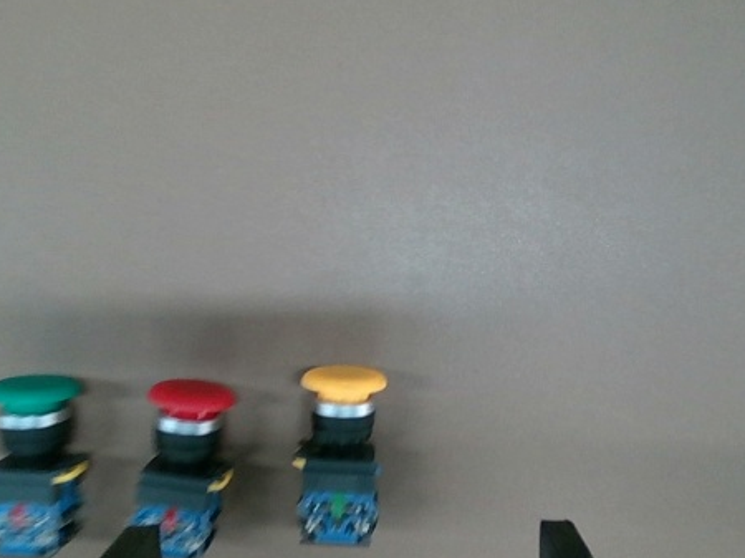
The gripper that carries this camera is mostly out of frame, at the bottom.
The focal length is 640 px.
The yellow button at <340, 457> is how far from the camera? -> 29.6 centimeters.
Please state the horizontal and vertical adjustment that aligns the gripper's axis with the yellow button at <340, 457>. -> Left: 1.2 centimeters, then down: 2.8 centimeters.
